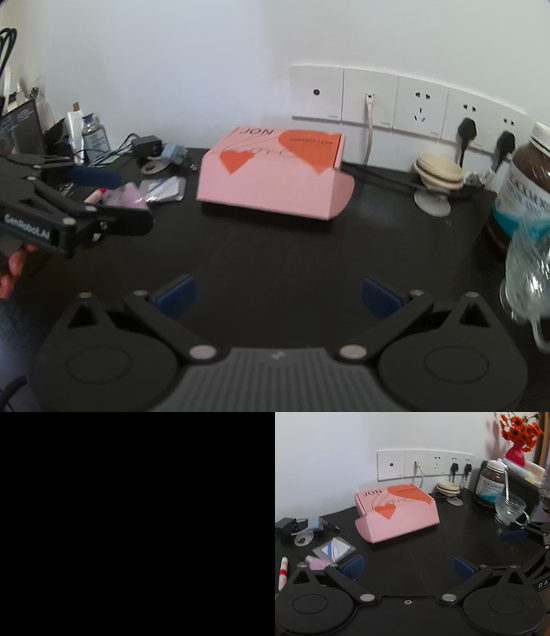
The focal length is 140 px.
Operator: Depth reading at the black counter seen at (417, 551)?
A. 180.5 cm B. 52.3 cm C. 97.1 cm D. 28.1 cm
Robot: D
Operator: closest to cam between the brown jar seen at (492, 481) and the pink cardboard box seen at (397, 517)?
A. the brown jar B. the pink cardboard box
Robot: B
Operator: 90 cm: is the spot at pixel (448, 474) farther than that from the camera?
A. Yes B. No
Robot: B
Operator: What's the spatial distance between the small blue plug seen at (315, 523) and the pink cardboard box seen at (397, 517)?
A. 37.2 cm B. 10.1 cm C. 19.4 cm D. 71.3 cm
Robot: C
